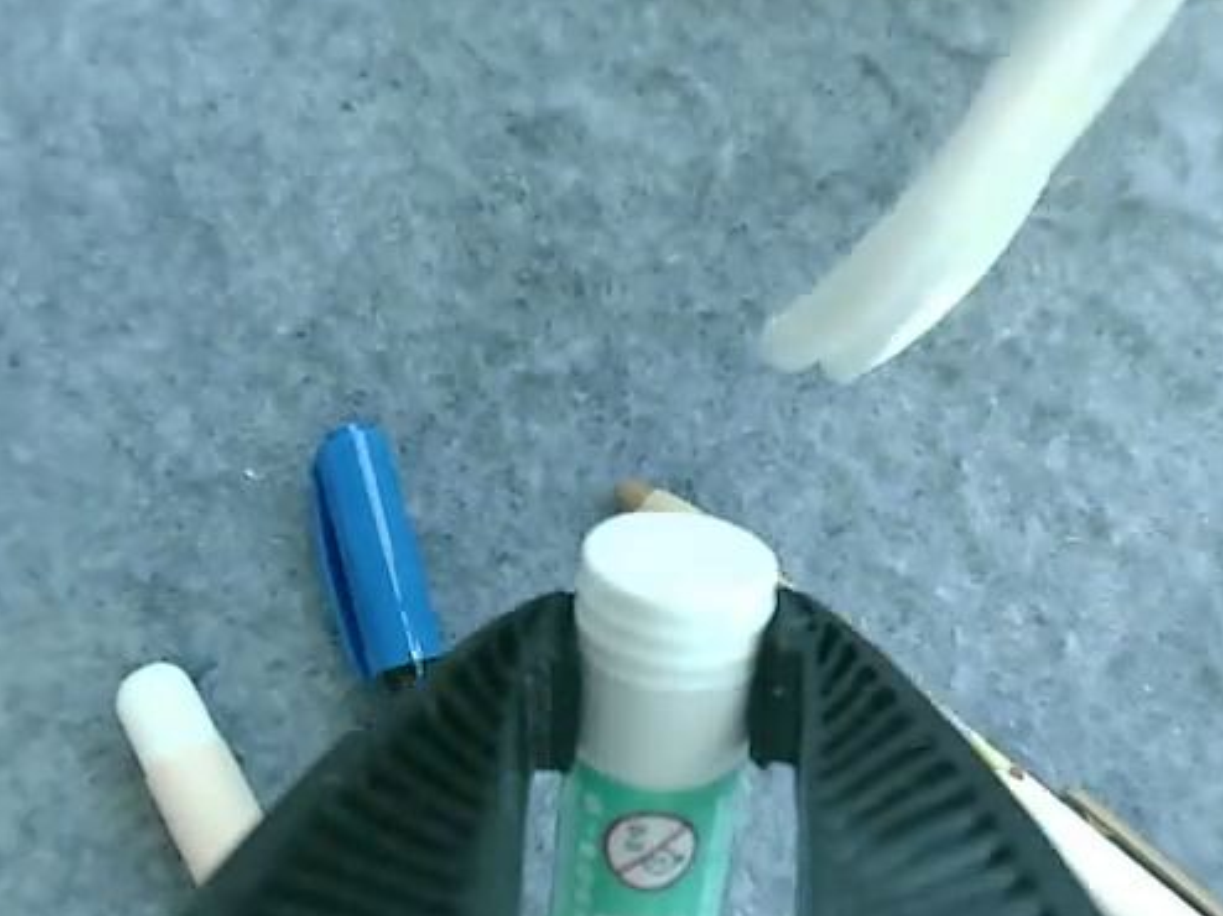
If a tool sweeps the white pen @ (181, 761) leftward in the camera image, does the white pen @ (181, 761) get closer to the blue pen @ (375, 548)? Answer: no
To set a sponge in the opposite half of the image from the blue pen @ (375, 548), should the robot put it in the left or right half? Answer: right
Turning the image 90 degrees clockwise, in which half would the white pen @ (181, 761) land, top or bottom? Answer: top
